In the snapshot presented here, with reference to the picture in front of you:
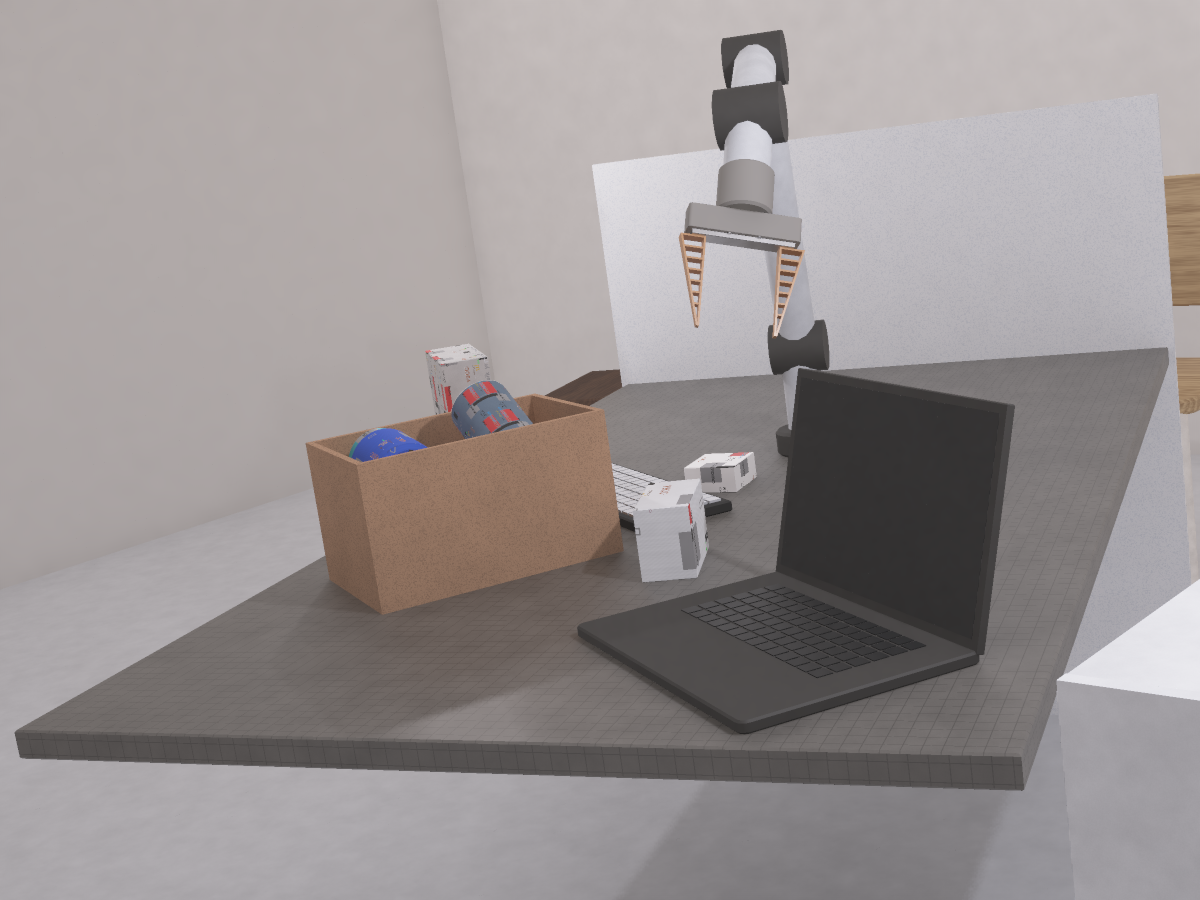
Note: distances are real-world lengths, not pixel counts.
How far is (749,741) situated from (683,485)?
0.578 m

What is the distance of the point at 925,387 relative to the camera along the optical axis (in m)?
2.671

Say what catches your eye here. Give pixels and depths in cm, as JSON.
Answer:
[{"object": "laptop", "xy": [844, 562], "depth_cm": 162.0}]

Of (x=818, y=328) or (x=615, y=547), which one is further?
(x=818, y=328)

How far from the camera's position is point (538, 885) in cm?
256.9

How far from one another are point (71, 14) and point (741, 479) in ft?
12.045

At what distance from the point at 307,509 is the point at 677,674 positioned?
4132 millimetres

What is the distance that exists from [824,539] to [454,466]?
1.422 feet

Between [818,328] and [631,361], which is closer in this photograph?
[818,328]

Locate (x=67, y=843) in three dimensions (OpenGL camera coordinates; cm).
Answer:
(-95.8, -70.8, -299.0)

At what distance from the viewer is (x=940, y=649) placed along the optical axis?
4.729ft

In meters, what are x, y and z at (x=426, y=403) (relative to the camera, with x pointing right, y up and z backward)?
(-0.644, 0.173, -6.172)

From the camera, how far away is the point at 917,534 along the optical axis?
1510mm

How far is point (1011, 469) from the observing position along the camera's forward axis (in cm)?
207.3

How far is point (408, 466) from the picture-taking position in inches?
71.59

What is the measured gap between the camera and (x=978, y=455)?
1434mm

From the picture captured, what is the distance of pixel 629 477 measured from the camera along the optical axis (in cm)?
224.8

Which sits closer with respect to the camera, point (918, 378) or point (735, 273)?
point (918, 378)
